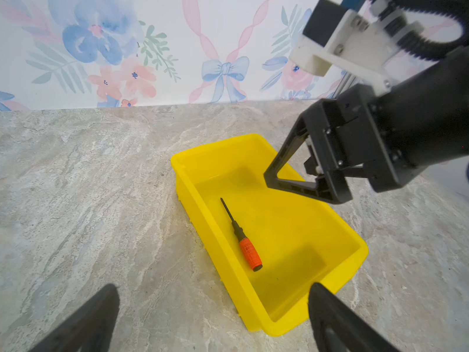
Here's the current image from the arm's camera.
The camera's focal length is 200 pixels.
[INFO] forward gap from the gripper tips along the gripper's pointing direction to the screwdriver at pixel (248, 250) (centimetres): 14.7
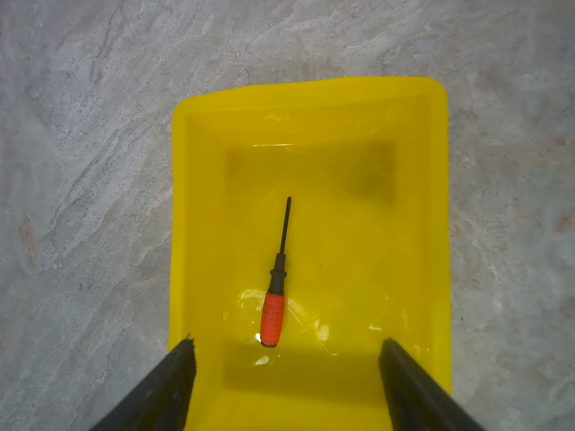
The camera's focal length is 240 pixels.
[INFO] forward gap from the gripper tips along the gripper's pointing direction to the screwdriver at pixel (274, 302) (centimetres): 9.5
